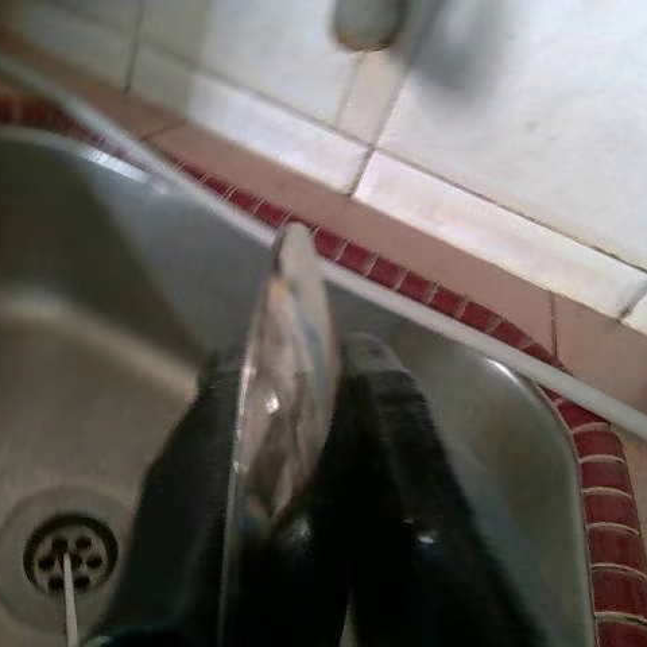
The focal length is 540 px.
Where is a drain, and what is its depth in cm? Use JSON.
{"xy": [77, 535], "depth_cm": 30.3}
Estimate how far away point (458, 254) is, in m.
0.346
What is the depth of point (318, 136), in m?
0.358
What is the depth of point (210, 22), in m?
0.352
